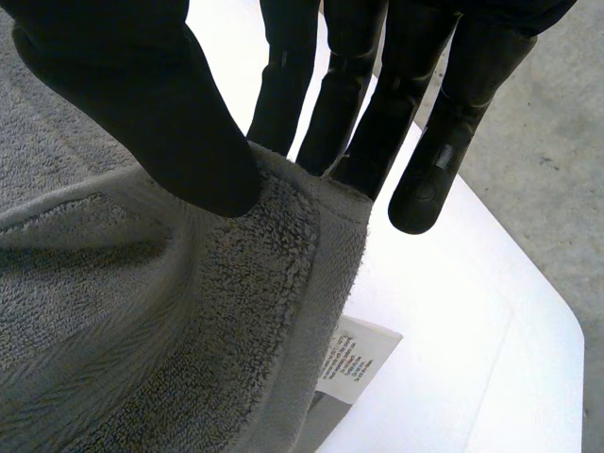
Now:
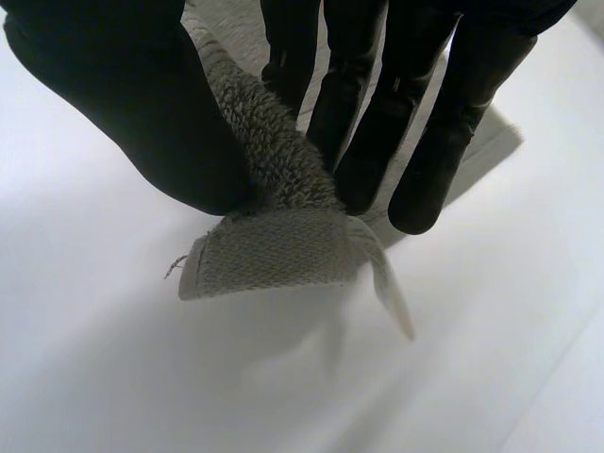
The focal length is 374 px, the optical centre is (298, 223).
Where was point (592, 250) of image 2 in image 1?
[461, 364]
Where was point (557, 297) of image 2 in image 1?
[435, 426]
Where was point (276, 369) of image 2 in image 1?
out of view
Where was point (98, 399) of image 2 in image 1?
out of view
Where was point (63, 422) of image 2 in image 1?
out of view
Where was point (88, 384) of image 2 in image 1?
out of view
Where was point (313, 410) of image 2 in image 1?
out of view
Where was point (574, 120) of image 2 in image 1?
[436, 231]
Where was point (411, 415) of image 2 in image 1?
out of view
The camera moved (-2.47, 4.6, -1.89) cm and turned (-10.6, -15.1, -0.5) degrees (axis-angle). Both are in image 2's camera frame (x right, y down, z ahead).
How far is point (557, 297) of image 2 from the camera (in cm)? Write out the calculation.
In image 1: (435, 426)
Lens distortion: small
Without the rotation = (435, 426) rotated by (10.6, 15.1, 0.5) degrees = (542, 366)
Parallax in y = 366 - 297 = 69 px
Pixels from centre = 366 - 223 = 143 px
Depth = (focal length * move down - pixels from centre * move ahead) / parallax = (374 * 4.6 - 143 * (-1.89)) / 69 = (1720.4 - (-270.27)) / 69 = 1990.67 / 69 = 28.9 cm
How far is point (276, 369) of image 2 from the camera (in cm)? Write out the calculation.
In image 1: out of view, so can't triangulate
Depth by eye ≈ 21.9 cm
